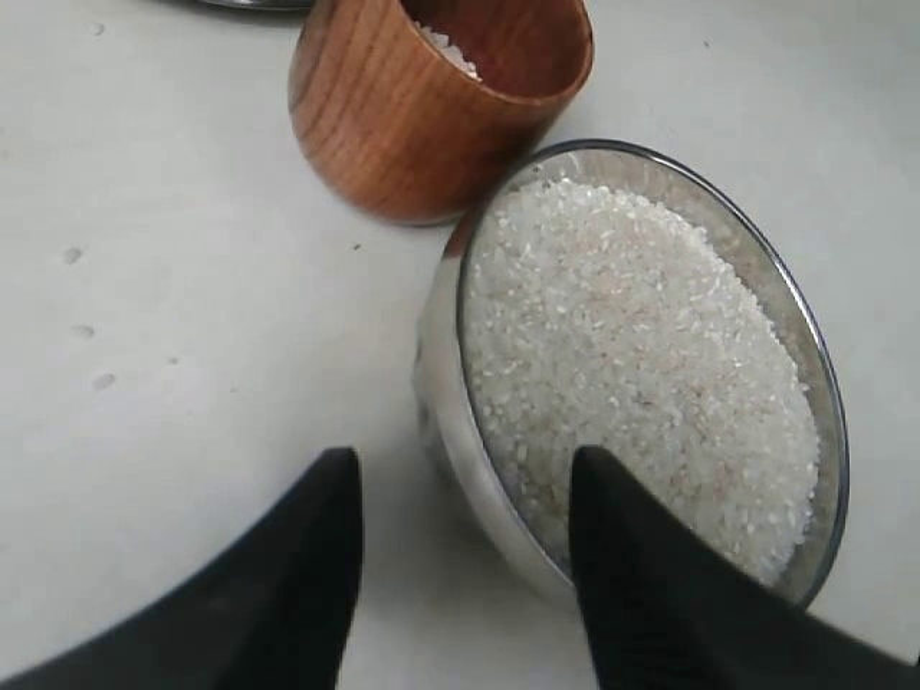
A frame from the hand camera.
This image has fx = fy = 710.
Q: how much do we translate the arm in the plane perpendicular to the gripper's axis to target the bowl at (x=410, y=137)
Answer in cm. Use signs: + is left and down.
A: 1.4, -5.0
Q: How much does the wrist need to advance for the fingertips to be even with the bowl at (x=410, y=137) in cm?
A: 8.8
